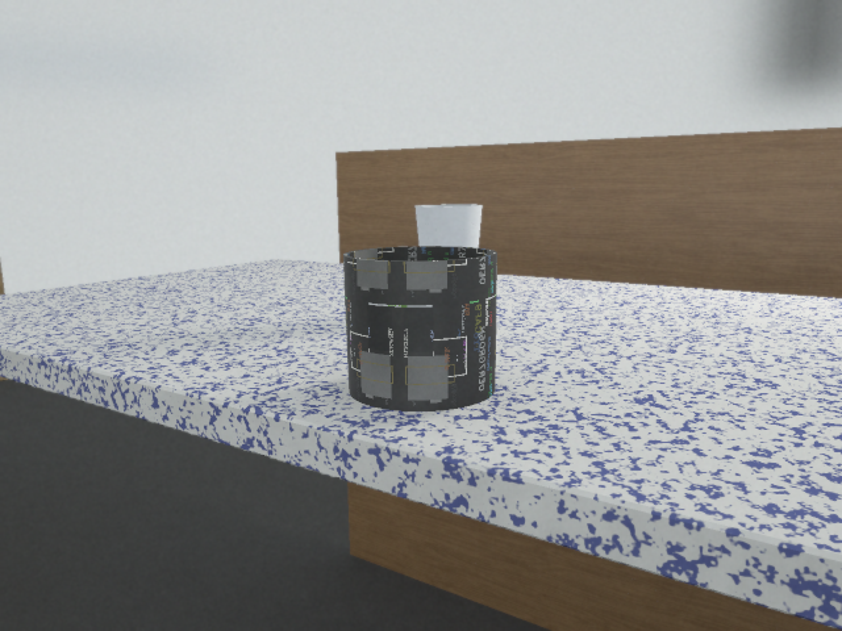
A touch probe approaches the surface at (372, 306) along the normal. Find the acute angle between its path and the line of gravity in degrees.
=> 90 degrees.
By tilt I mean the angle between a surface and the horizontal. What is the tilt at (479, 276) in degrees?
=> 90 degrees.
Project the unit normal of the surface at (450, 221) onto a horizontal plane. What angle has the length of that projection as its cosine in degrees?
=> 5 degrees.
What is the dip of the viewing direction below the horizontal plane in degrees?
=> 11 degrees.
